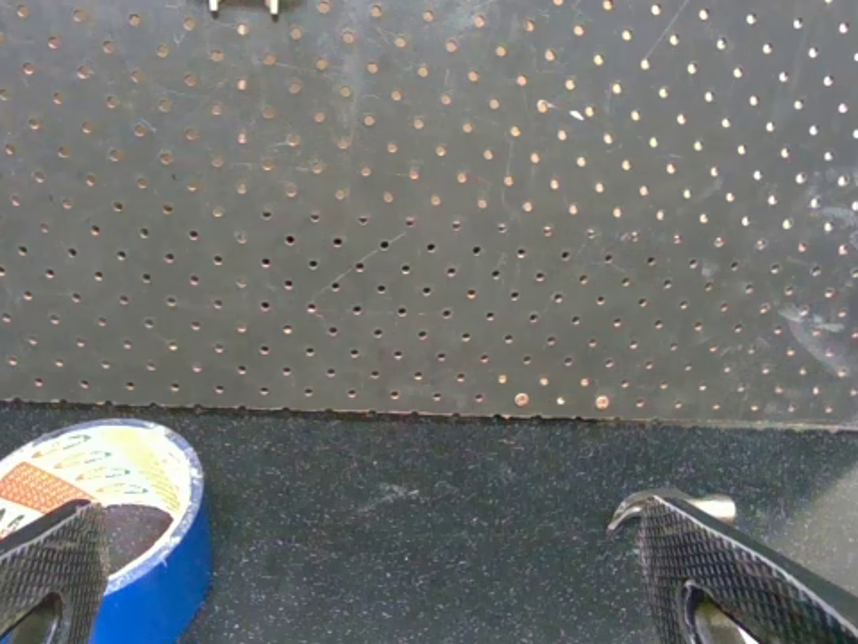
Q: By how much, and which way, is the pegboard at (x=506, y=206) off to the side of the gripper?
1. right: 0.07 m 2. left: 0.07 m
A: 1
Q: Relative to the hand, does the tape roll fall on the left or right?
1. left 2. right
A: 1
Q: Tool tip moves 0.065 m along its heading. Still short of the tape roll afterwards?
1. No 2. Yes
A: 2
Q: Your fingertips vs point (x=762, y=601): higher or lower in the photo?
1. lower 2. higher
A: 2
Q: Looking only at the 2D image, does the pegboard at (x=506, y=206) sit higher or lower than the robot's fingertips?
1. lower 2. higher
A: 2
